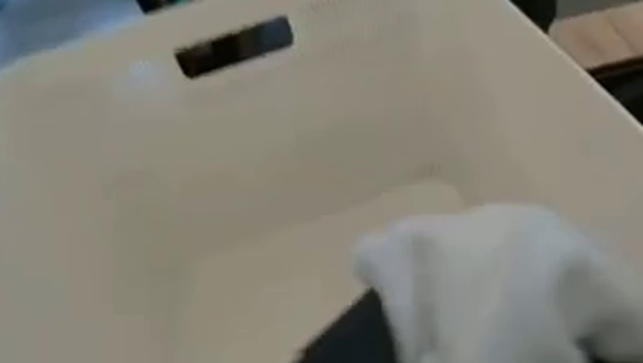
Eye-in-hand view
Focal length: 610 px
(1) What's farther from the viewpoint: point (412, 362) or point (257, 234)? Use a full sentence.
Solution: Of the two, point (412, 362) and point (257, 234), the farther is point (257, 234).
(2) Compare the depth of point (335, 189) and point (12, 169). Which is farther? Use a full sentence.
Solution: Out of point (335, 189) and point (12, 169), the one further from the camera is point (335, 189).
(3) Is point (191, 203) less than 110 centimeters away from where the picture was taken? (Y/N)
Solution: Y
